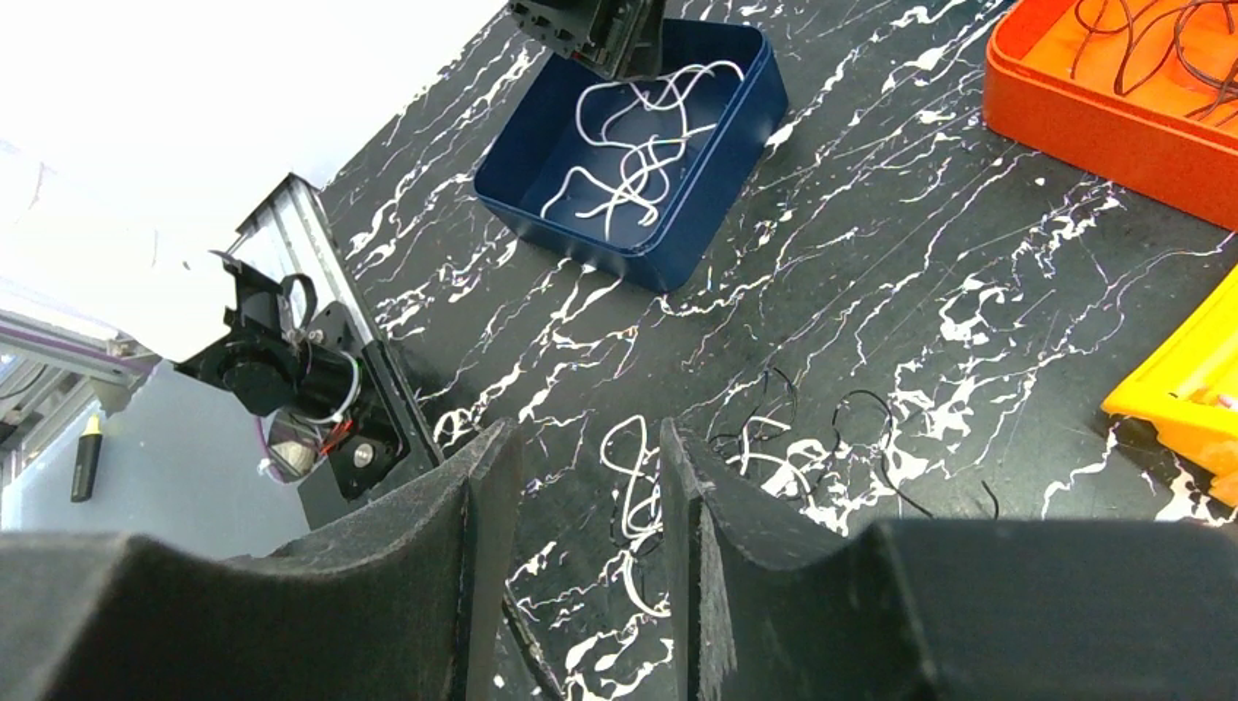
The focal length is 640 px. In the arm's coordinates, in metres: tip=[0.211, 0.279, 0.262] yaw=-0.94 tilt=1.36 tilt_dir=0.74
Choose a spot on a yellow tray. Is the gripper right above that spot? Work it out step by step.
Yellow tray: pixel (1175, 393)
Going straight down, the gripper lands at: (800, 564)
Error right in the image ≈ 0.175 m
Error up in the image ≈ 0.050 m
Image right, in the arm's axes = (cos(yaw), sin(yaw)) = (cos(-0.94), sin(-0.94)) = (0.590, -0.808)
Image up, in the arm's axes = (-sin(yaw), cos(yaw)) = (0.808, 0.590)
Move = error right · image right + error up · image up = 0.175 · (0.590, -0.808) + 0.050 · (0.808, 0.590) = (0.144, -0.112) m
Goal = tip + move = (0.211, 0.279) + (0.144, -0.112) = (0.355, 0.167) m
Length of the move = √(0.144² + (-0.112)²) = 0.182 m
Lined up (within 0.02 m)? 0.182 ≥ 0.02, so no
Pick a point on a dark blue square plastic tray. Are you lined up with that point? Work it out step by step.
Dark blue square plastic tray: pixel (651, 254)
Going straight down, the gripper lands at: (800, 564)
Error right in the image ≈ -0.057 m
Error up in the image ≈ 0.189 m
Image right, in the arm's axes = (cos(yaw), sin(yaw)) = (cos(-0.94), sin(-0.94)) = (0.590, -0.808)
Image up, in the arm's axes = (-sin(yaw), cos(yaw)) = (0.808, 0.590)
Move = error right · image right + error up · image up = -0.057 · (0.590, -0.808) + 0.189 · (0.808, 0.590) = (0.119, 0.158) m
Goal = tip + move = (0.211, 0.279) + (0.119, 0.158) = (0.330, 0.437) m
Length of the move = √(0.119² + 0.158²) = 0.198 m
Lined up (within 0.02 m)? 0.198 ≥ 0.02, so no
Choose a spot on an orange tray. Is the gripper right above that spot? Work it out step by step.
Orange tray: pixel (1127, 138)
Going straight down, the gripper lands at: (800, 564)
Error right in the image ≈ 0.200 m
Error up in the image ≈ 0.186 m
Image right, in the arm's axes = (cos(yaw), sin(yaw)) = (cos(-0.94), sin(-0.94)) = (0.590, -0.808)
Image up, in the arm's axes = (-sin(yaw), cos(yaw)) = (0.808, 0.590)
Move = error right · image right + error up · image up = 0.200 · (0.590, -0.808) + 0.186 · (0.808, 0.590) = (0.268, -0.052) m
Goal = tip + move = (0.211, 0.279) + (0.268, -0.052) = (0.479, 0.227) m
Length of the move = √(0.268² + (-0.052)²) = 0.273 m
Lined up (within 0.02 m)? 0.273 ≥ 0.02, so no
